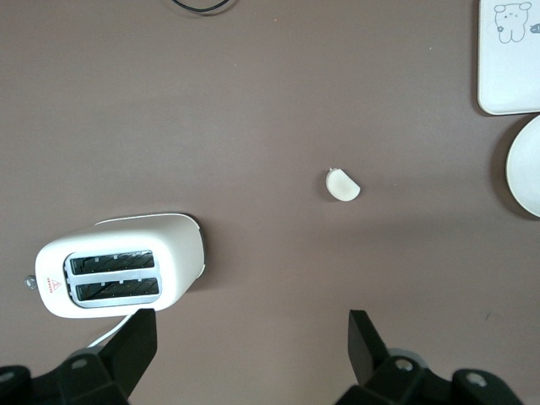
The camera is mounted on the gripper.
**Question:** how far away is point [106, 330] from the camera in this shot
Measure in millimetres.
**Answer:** 658 millimetres

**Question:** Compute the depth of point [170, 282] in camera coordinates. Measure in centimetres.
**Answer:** 47.9 centimetres

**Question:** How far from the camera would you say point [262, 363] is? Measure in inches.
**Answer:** 25.7 inches

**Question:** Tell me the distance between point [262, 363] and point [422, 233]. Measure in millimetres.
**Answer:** 401 millimetres

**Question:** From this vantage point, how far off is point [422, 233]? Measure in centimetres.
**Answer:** 60.7 centimetres

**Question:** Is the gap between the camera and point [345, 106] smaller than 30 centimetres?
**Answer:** no

